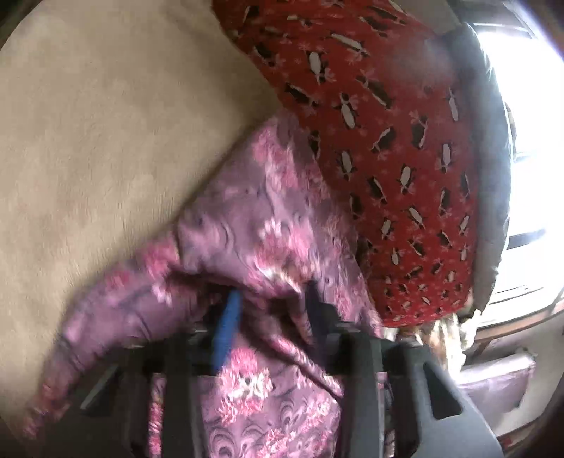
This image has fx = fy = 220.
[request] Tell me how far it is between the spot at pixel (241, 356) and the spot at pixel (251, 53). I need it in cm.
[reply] Looks like 36.5 centimetres.
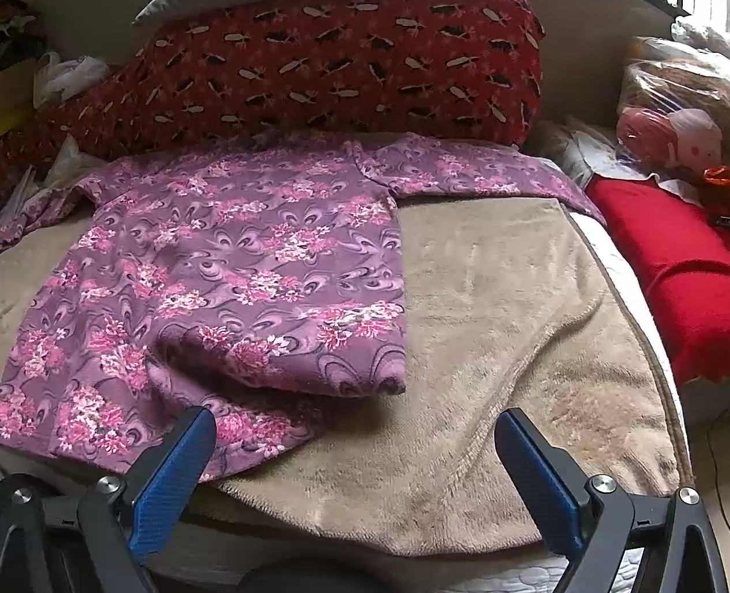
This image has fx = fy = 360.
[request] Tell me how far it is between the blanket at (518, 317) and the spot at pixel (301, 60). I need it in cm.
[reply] Looks like 55.5 centimetres.
